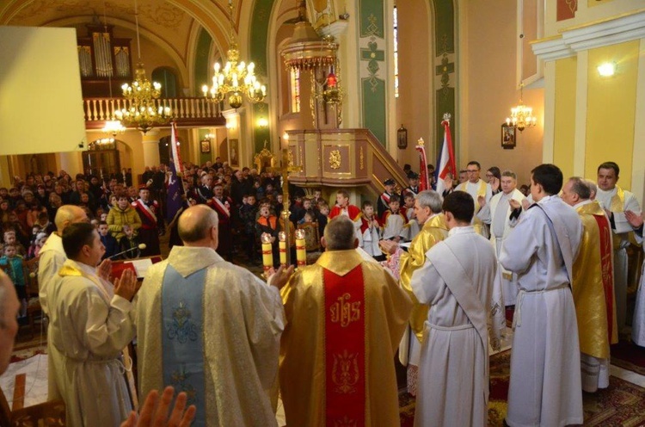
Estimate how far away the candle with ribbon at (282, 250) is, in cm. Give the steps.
Endpoints: (281, 231), (283, 266)
Actual span ≈ 26.6 cm
Span in pixels = √((283 − 281)² + (266 − 231)²) = 35 px
Focal length ≈ 520 px
Depth = focal length × actual span ÷ span in pixels = 520 × 26.6 ÷ 35 = 395.2 cm
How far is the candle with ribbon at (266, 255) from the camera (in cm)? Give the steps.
Endpoints: (264, 232), (267, 272)
Actual span ≈ 28.5 cm
Span in pixels = √((267 − 264)² + (272 − 232)²) = 40 px
Depth = focal length × actual span ÷ span in pixels = 520 × 28.5 ÷ 40 = 370.5 cm
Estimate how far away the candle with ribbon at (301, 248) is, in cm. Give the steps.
Endpoints: (300, 228), (301, 266)
Actual span ≈ 28.3 cm
Span in pixels = √((301 − 300)² + (266 − 228)²) = 38 px
Depth = focal length × actual span ÷ span in pixels = 520 × 28.3 ÷ 38 = 387.3 cm
